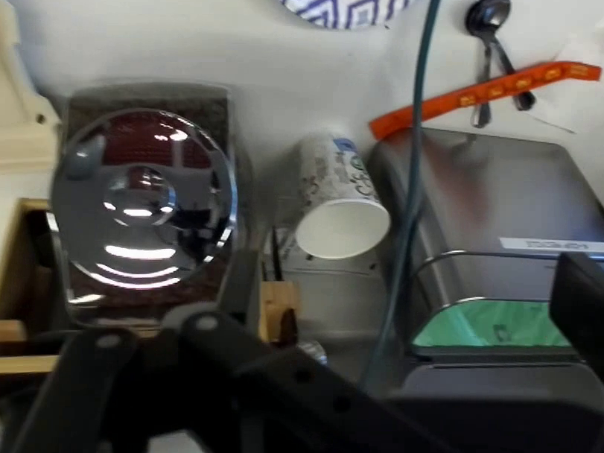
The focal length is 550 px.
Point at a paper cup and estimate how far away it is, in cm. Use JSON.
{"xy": [345, 220], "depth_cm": 50.2}
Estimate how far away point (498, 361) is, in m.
0.537
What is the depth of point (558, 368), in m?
0.558
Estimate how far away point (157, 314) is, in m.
0.439
